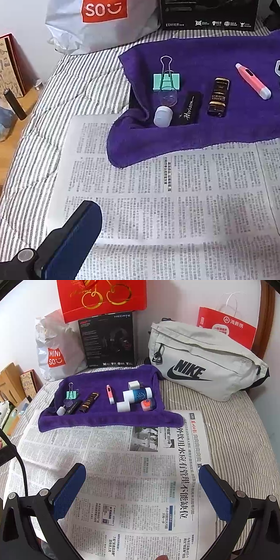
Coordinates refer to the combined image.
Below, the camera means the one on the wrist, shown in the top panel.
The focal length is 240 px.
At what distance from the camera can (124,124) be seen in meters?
0.306

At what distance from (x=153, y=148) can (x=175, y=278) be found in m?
0.157

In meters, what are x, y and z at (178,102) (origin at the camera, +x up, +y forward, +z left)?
(0.057, 0.360, -0.057)

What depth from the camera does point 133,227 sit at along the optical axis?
260mm

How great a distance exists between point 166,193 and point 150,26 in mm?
375

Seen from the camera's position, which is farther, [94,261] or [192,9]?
[192,9]

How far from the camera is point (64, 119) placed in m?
0.391

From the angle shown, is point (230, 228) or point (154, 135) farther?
point (154, 135)

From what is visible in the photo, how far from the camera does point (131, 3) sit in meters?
0.396

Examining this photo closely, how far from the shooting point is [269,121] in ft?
0.882

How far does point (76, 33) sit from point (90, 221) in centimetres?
44.4

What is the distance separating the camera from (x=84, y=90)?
43.2 cm

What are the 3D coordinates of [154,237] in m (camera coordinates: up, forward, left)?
(-0.105, 0.248, -0.012)

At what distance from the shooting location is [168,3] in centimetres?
45.2

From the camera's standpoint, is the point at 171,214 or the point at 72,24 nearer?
the point at 171,214

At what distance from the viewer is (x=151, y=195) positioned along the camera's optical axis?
0.926 feet

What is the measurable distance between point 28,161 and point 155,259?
24.4 cm

